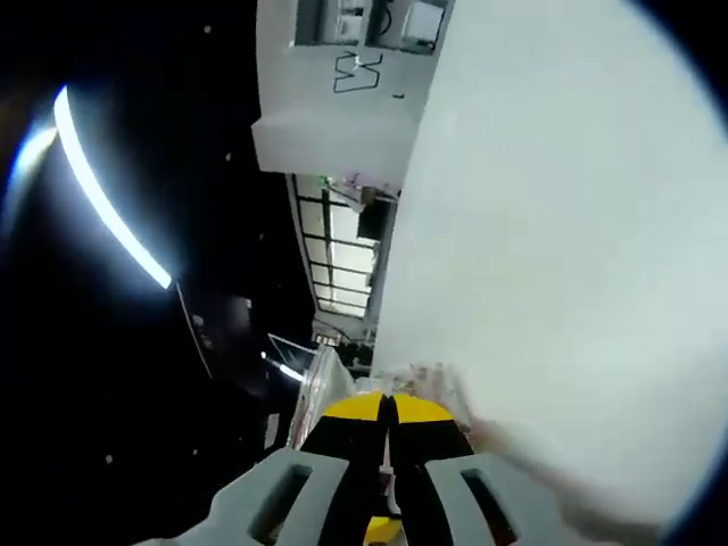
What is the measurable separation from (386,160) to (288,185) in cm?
209.0

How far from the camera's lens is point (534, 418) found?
0.08 meters

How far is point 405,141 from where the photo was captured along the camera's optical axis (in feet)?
8.72

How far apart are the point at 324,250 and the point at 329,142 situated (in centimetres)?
272.6

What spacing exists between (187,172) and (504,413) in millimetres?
3327

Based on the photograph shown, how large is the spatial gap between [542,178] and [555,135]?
0.03 metres

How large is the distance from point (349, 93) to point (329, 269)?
400.9cm

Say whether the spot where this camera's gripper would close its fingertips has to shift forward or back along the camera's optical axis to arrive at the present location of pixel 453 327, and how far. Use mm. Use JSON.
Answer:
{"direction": "forward", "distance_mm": 75}

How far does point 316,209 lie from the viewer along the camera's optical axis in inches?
173.81

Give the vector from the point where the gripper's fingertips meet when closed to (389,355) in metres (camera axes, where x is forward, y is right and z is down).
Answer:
(0.430, 0.019, 0.118)

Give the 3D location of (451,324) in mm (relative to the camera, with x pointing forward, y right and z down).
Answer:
(210, 68, 38)

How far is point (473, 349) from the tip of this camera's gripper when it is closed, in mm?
64

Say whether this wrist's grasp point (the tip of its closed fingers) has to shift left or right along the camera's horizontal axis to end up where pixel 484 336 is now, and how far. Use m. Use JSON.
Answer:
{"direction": "right", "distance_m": 0.060}

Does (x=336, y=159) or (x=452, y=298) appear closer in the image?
(x=452, y=298)

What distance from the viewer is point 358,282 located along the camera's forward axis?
5793 mm

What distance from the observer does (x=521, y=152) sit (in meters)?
0.12

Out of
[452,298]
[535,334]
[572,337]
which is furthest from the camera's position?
[452,298]

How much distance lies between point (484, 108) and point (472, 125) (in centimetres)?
3.5

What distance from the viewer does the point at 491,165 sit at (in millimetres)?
168

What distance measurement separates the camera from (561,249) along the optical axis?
0.275 ft

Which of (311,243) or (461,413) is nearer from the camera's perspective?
(461,413)

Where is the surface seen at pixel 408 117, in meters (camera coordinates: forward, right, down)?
(2.393, 0.389, -2.016)

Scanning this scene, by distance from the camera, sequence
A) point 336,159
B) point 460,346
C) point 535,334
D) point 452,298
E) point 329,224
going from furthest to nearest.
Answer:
point 329,224 > point 336,159 > point 452,298 > point 460,346 > point 535,334

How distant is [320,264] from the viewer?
18.187ft

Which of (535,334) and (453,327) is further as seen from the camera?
(453,327)

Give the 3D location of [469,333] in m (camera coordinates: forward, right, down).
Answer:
(0.169, 0.070, 0.038)

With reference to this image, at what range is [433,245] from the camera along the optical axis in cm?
33.3
